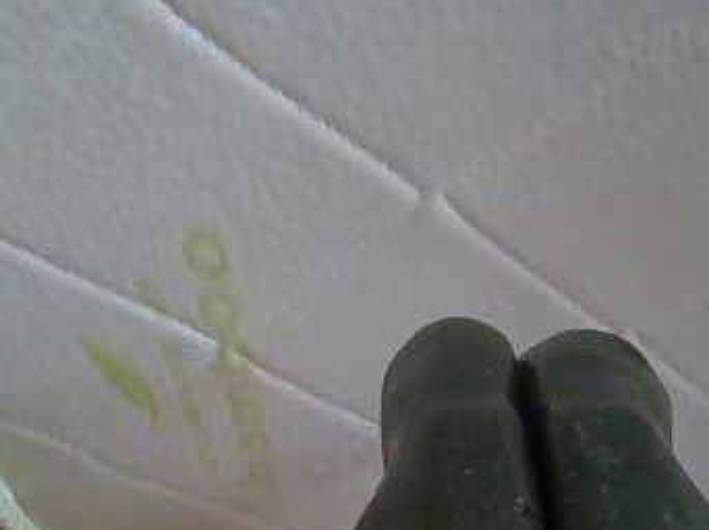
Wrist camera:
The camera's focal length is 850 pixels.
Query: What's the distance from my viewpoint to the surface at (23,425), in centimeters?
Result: 37.3 centimeters
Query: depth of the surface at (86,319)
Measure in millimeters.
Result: 324 millimeters
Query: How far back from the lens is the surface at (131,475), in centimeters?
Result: 40.4 centimeters
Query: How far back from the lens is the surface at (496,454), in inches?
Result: 2.6 inches
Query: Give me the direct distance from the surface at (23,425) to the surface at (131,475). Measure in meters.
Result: 0.057 meters
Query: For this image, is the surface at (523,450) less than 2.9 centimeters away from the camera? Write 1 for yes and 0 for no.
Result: 0
